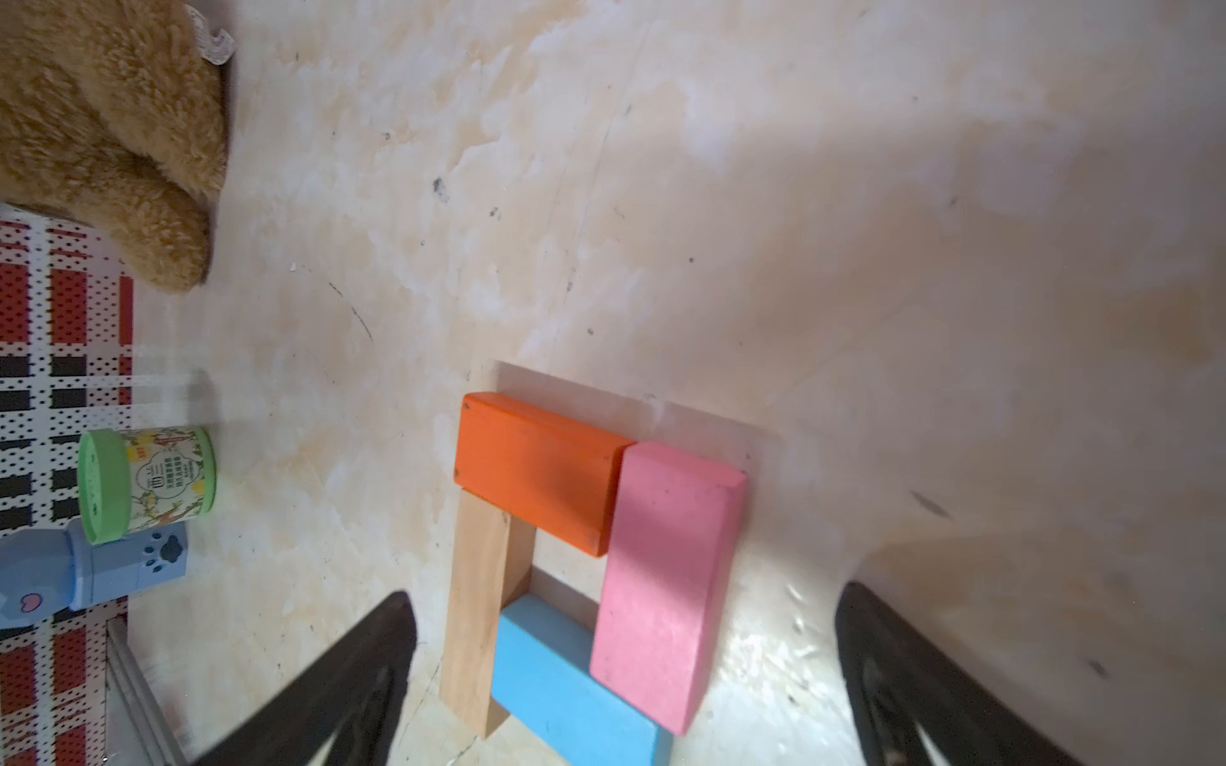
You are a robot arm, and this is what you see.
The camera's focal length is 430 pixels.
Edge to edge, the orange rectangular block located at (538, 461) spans three centimetres.
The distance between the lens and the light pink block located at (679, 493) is ten centimetres.
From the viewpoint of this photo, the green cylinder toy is twenty-seven centimetres away.
